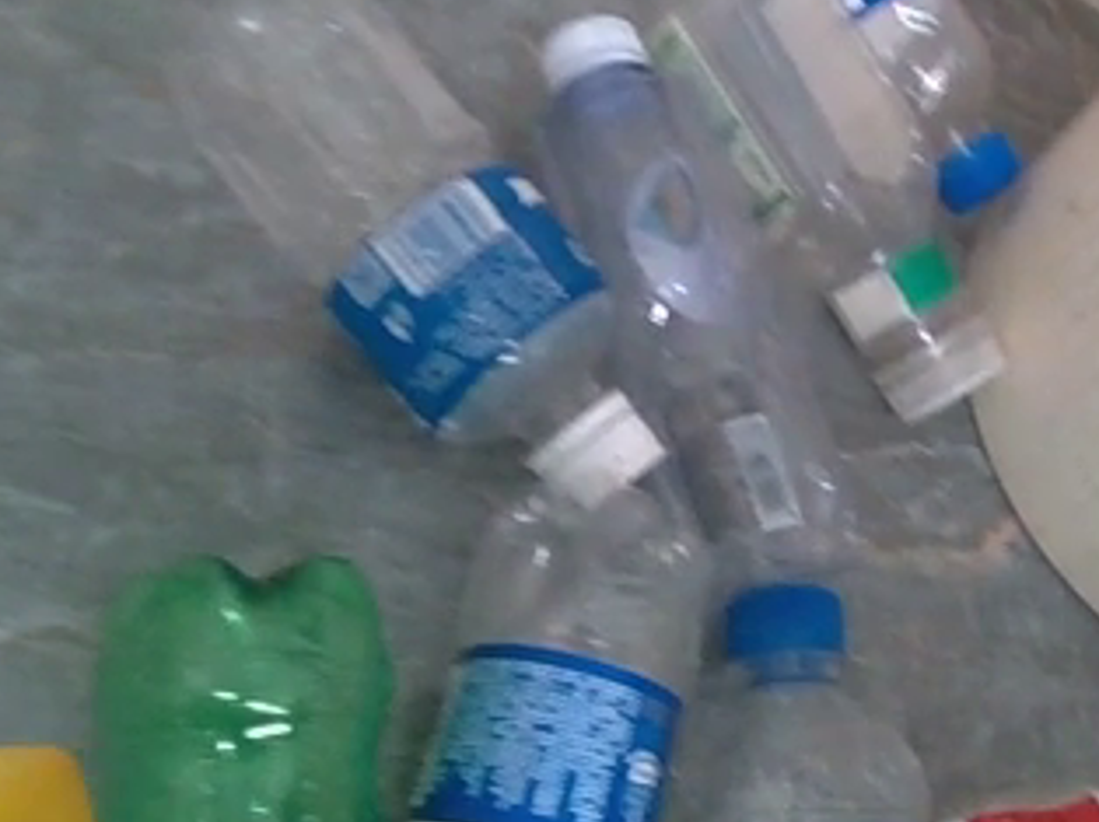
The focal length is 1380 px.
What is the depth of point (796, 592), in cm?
36.5
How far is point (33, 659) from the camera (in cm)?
31.6
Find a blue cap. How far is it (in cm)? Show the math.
Position in the image: (782, 617)
Edge pixels: (726, 622), (845, 622)
Size in pixels = 845 - 726 = 119 px
True size ~ 3.2 cm
Depth = focal length * true size / size in pixels = 1380 * 3.2 / 119 = 37.1 cm
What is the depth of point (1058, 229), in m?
0.442
